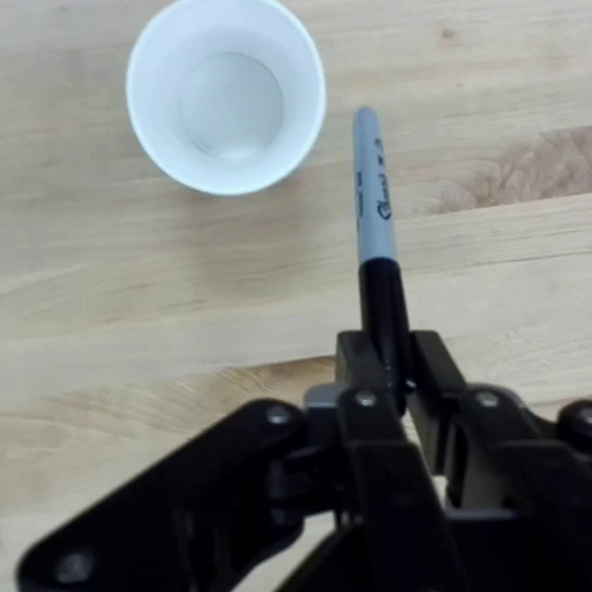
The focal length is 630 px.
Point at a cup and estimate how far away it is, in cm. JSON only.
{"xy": [226, 95], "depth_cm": 37.2}
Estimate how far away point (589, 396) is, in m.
0.44
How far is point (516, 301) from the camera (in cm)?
42.3
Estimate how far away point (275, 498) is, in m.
0.12
